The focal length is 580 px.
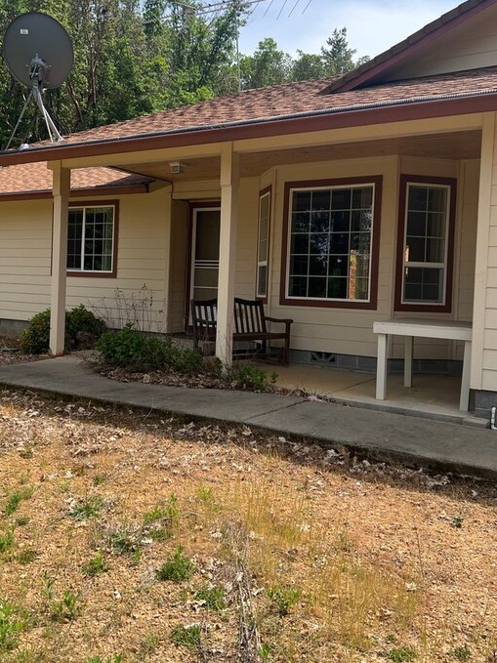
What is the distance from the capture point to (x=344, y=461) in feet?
14.6

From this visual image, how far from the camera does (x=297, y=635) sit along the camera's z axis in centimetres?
241

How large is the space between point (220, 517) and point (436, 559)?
1183mm

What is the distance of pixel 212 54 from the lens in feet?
111

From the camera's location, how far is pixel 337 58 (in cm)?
5655

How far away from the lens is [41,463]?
4373 millimetres

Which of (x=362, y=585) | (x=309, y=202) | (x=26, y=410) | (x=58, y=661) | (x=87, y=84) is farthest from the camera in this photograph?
(x=87, y=84)

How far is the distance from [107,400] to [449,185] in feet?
17.0

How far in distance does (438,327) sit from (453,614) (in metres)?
3.43

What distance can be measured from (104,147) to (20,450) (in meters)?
3.99

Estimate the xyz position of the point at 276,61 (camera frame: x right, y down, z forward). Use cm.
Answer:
(220, -2091, 4389)

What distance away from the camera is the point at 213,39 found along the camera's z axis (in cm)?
3372

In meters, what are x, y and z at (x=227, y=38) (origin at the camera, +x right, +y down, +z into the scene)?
(-1.21, -17.42, 33.64)

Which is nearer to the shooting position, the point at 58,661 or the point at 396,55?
the point at 58,661

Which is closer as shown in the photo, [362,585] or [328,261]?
[362,585]

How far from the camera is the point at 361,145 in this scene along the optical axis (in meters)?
6.96

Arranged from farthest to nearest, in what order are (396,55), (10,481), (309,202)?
(309,202) > (396,55) > (10,481)

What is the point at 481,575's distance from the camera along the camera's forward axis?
291 cm

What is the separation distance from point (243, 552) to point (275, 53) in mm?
45223

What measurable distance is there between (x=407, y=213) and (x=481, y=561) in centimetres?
543

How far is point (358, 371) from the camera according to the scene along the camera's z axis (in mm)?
7950

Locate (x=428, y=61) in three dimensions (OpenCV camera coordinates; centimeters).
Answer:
(226, -341, 718)

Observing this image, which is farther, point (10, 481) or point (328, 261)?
point (328, 261)
